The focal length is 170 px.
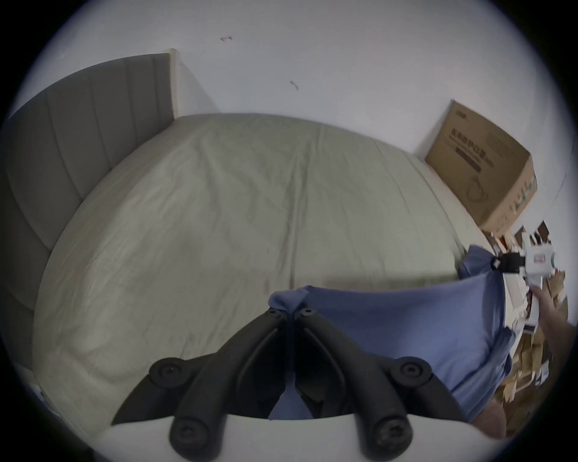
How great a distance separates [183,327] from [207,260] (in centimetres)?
9.2

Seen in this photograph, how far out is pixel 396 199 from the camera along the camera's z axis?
386mm

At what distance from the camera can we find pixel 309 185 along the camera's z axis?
34.5cm

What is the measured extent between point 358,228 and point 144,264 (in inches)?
13.78

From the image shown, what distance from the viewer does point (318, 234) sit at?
0.265m

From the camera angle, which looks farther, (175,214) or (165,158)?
(165,158)

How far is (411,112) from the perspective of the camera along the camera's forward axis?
2.073ft

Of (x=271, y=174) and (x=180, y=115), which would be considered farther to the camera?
(x=180, y=115)

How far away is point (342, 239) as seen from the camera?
0.267 metres

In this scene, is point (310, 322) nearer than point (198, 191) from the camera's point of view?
Yes

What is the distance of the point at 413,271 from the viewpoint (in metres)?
0.249

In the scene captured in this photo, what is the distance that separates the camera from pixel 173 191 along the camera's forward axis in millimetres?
277

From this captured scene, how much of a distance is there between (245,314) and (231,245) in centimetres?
9.5

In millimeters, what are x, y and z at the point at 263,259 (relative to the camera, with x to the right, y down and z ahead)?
(-34, 37, 223)

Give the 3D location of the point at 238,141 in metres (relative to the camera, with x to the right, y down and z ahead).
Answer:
(-0.148, -0.266, 0.445)

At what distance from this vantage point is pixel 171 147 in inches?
15.65

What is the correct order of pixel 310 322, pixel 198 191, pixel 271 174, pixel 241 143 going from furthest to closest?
pixel 241 143 > pixel 271 174 > pixel 198 191 > pixel 310 322

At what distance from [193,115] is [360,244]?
0.939 metres

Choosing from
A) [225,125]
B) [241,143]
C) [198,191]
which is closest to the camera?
[198,191]

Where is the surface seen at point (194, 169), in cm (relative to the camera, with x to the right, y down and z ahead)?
(-21.4, -14.1, 33.0)

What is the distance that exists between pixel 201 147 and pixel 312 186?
1.092 feet

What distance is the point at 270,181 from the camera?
33.2cm

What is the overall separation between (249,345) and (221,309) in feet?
0.434
